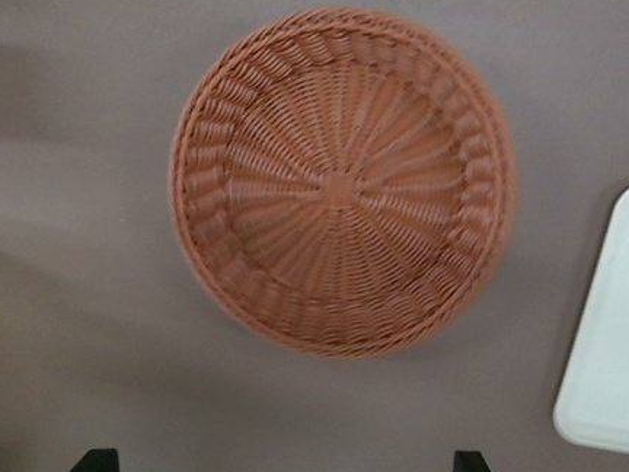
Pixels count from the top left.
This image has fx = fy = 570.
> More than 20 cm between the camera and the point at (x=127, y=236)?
Yes.
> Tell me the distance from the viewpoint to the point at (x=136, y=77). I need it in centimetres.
54.1 cm, roughly.
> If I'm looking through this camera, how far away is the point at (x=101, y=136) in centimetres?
Depth: 55.7 cm.
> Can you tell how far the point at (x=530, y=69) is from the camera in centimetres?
49.3 cm.
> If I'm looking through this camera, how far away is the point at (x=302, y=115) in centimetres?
Around 51.2 cm.
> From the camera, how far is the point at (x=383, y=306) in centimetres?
The camera is 53.0 cm from the point at (x=383, y=306).
